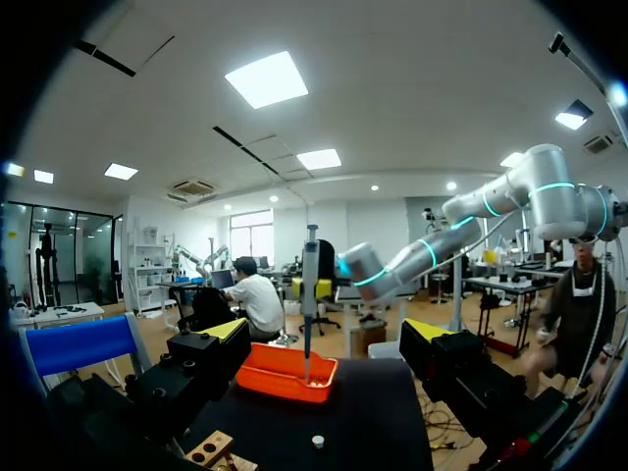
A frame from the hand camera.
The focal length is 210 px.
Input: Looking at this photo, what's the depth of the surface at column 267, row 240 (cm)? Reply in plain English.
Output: The estimated depth of the surface at column 267, row 240 from the camera is 561.2 centimeters.
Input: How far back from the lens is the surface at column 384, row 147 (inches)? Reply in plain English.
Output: The depth of the surface at column 384, row 147 is 109.1 inches.
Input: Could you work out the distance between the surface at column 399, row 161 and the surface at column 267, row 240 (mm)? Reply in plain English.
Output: Straight-line distance, the surface at column 399, row 161 to the surface at column 267, row 240: 3959 millimeters.
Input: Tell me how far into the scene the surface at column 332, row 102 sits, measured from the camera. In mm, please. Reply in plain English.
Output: Relative to the camera, the surface at column 332, row 102 sits at a depth of 1772 millimeters.
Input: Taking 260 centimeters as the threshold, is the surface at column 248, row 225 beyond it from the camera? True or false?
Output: true
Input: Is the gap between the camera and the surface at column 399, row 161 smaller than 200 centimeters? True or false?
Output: false
